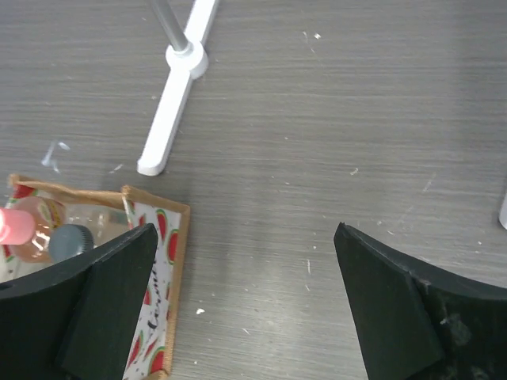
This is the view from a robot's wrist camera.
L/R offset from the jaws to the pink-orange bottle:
18.8 centimeters left
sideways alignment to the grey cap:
14.6 centimeters left
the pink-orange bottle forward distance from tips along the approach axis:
6.9 centimeters
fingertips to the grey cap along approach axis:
5.3 centimeters
